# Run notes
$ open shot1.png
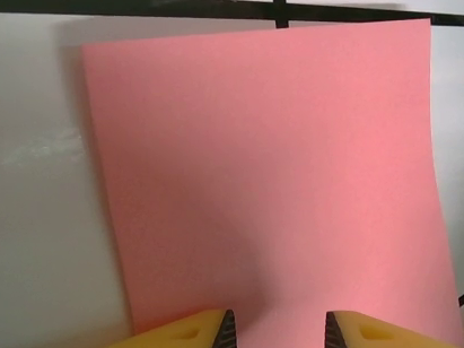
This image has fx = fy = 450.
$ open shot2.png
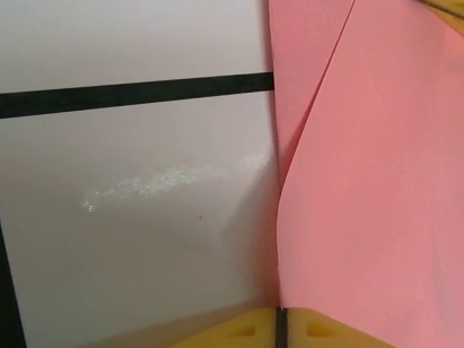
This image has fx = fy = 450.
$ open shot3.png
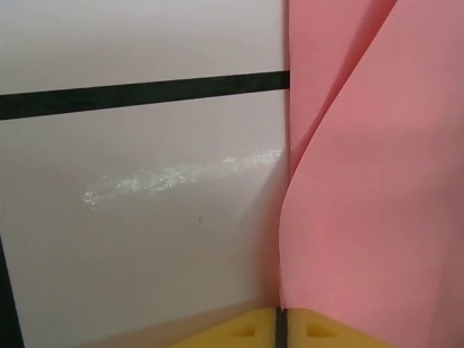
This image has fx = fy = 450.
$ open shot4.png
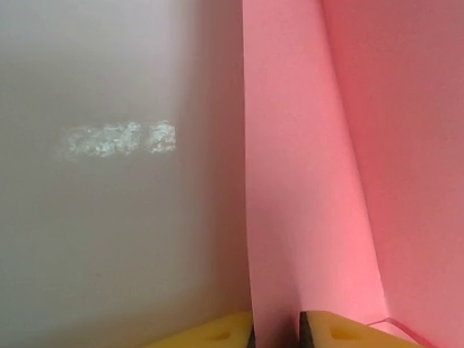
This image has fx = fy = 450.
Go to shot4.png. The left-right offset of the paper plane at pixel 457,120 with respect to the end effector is 3.4 cm to the right.
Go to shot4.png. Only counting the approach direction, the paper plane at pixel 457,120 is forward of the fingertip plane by 1.3 cm.
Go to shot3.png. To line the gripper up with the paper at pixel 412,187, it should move 3.3 cm to the right and 1.9 cm up.
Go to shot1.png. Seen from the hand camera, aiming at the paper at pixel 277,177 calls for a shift up.
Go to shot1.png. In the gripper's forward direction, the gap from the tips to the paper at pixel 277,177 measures 2.4 cm.
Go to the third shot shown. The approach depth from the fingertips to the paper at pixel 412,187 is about 2.8 cm.
